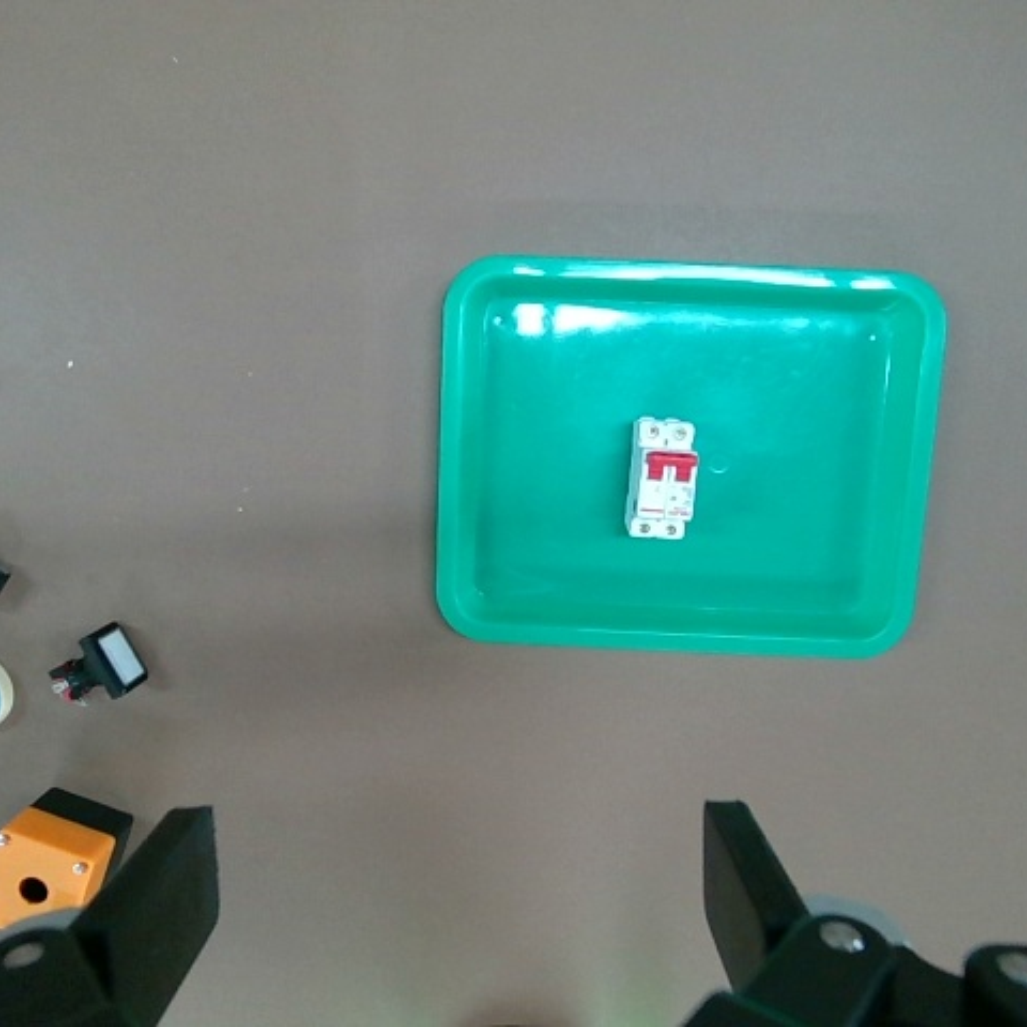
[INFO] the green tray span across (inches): 13.1
